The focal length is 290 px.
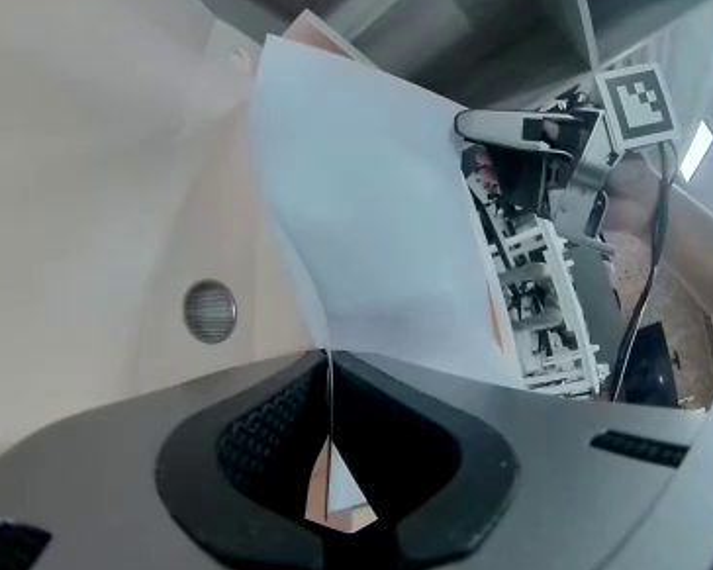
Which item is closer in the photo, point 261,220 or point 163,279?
point 163,279

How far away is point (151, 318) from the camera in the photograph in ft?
0.341

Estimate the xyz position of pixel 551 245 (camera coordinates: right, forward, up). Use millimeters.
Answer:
(1409, 1965, 220)

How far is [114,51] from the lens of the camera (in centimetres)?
9.1

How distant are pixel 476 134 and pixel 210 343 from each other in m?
0.269

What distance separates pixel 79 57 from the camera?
0.246 feet

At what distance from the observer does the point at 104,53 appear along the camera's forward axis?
3.40 inches

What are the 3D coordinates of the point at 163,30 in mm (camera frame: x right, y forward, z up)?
(-122, 117, 155)

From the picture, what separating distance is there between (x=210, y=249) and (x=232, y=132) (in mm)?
82

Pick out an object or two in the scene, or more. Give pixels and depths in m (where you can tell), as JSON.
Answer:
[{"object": "sheet", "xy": [359, 220]}, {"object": "snap button", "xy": [208, 312], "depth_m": 0.126}]

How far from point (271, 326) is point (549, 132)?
263 millimetres

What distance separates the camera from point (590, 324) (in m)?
1.842

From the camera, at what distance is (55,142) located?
0.240ft

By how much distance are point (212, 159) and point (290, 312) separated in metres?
0.096

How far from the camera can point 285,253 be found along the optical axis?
0.161 meters

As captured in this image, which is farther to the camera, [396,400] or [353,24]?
[353,24]

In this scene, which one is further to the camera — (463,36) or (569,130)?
(463,36)

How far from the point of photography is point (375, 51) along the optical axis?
1.122ft
